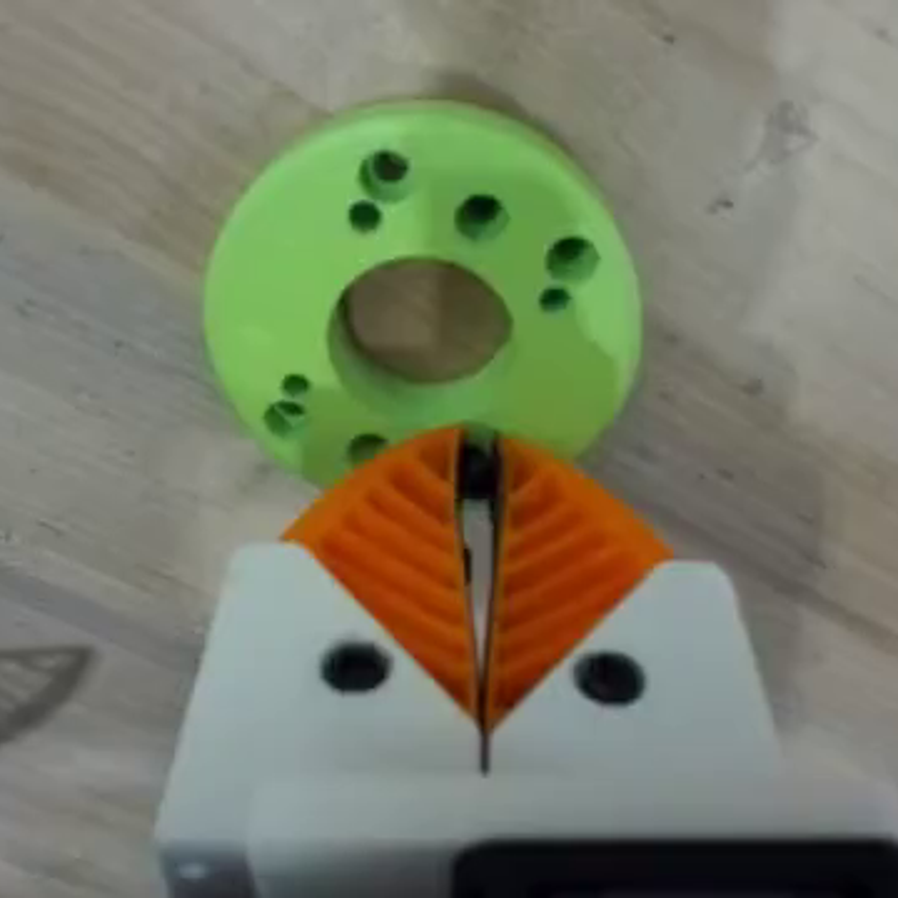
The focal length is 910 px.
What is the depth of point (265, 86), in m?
0.179
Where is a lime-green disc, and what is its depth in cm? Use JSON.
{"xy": [435, 183], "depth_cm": 18.7}
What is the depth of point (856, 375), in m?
0.212
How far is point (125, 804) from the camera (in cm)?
29.1
